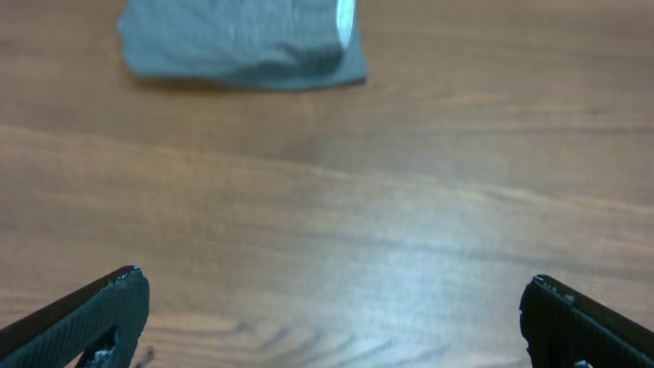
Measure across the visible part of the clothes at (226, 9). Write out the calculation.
Actual span ≈ 25.3 cm
Edges: (124, 9), (355, 9)
Apparent span = 355 - 124 = 231 px
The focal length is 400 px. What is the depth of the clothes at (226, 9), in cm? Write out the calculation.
Distance = focal length × actual span / apparent span = 400 × 25.3 / 231 = 43.8 cm
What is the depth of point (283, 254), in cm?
38.0
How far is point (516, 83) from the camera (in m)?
0.490
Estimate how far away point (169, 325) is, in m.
0.347
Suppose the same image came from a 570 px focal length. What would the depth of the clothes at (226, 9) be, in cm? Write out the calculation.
Distance = focal length × actual span / apparent span = 570 × 25.3 / 231 = 62.4 cm
